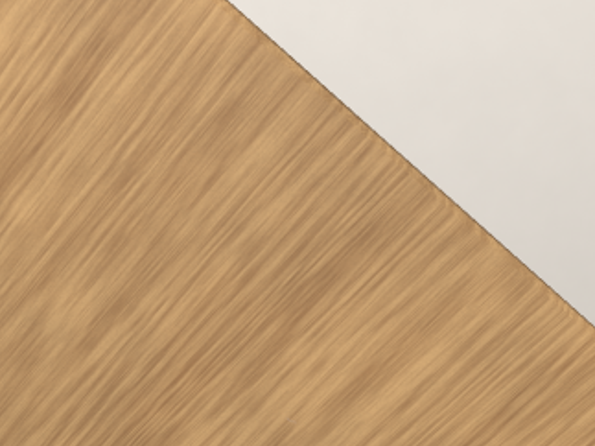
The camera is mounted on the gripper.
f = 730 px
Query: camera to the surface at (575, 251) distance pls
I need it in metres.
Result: 0.920
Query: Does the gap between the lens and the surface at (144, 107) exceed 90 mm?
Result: yes
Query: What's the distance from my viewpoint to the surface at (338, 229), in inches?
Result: 8.0
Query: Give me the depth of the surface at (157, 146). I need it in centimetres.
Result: 19.1
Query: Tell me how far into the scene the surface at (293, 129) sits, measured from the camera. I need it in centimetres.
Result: 19.3
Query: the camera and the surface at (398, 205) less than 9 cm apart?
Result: no
